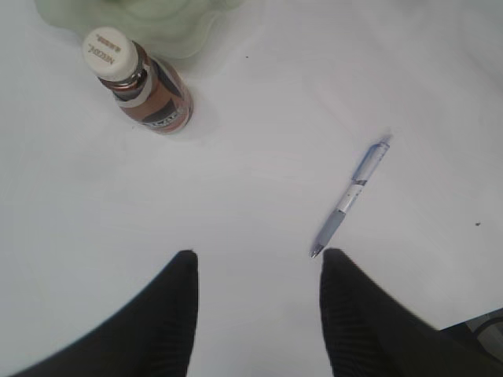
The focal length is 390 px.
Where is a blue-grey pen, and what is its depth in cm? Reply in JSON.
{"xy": [378, 149], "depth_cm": 39.6}
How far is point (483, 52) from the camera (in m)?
0.407
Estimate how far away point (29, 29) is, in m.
0.419
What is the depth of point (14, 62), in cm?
41.8
